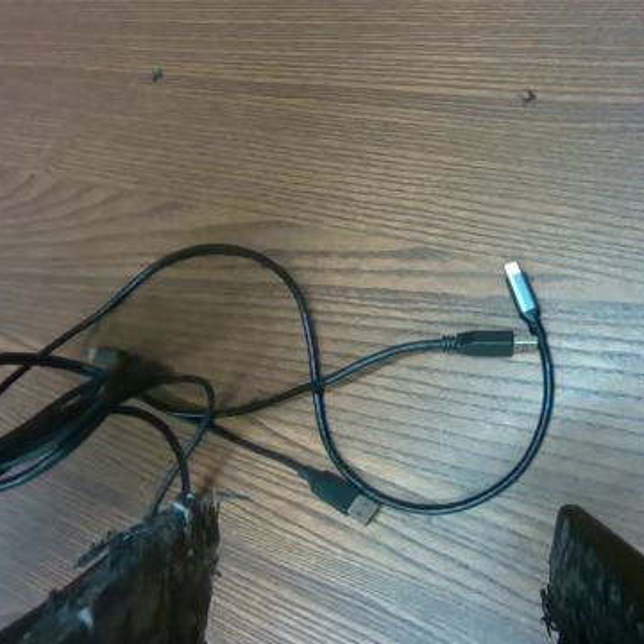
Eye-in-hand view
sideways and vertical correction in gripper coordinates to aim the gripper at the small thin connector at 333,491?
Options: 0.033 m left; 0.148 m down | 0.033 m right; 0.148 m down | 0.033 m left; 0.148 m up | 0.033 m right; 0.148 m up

0.033 m left; 0.148 m down

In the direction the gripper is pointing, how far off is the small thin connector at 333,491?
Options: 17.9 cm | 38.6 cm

17.9 cm

